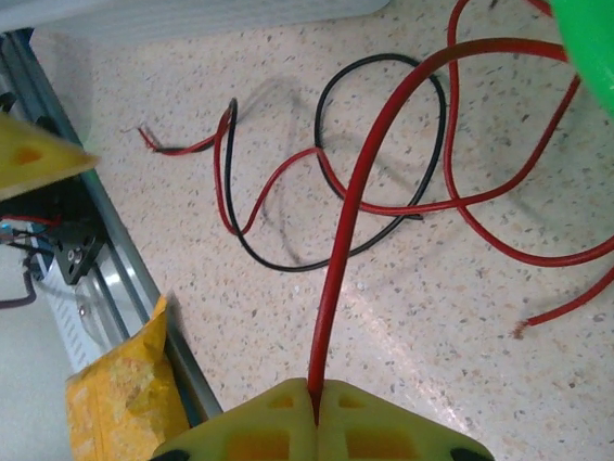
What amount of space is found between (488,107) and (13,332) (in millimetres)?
534

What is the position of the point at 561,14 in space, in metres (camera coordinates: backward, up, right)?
(-0.089, 0.045, 0.053)

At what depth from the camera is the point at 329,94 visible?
24.4cm

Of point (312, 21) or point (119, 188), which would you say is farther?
point (119, 188)

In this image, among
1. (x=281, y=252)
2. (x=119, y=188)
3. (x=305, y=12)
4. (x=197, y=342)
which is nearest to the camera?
(x=305, y=12)

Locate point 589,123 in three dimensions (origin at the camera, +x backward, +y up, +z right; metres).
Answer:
(-0.165, 0.042, 0.110)

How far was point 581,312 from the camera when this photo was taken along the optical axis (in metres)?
0.159

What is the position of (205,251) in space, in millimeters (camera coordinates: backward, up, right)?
(-293, -14, -70)

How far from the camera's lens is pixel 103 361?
0.996 ft

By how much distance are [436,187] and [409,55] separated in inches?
2.76

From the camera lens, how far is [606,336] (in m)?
0.153

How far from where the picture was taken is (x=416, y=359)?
0.196 m

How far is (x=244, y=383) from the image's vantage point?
25.8 centimetres

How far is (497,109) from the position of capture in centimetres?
18.7

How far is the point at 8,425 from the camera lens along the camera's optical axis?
46.5cm

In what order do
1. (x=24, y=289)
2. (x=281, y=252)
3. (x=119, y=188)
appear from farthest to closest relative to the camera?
(x=24, y=289) > (x=119, y=188) > (x=281, y=252)

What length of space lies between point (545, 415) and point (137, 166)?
1.083 feet

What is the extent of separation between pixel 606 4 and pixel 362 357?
0.171 metres

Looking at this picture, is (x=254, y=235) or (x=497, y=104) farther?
(x=254, y=235)

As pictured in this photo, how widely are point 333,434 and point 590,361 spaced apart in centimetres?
13.6

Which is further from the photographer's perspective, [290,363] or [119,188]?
[119,188]

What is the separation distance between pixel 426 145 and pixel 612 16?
4.80 inches

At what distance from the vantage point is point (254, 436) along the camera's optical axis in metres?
0.071
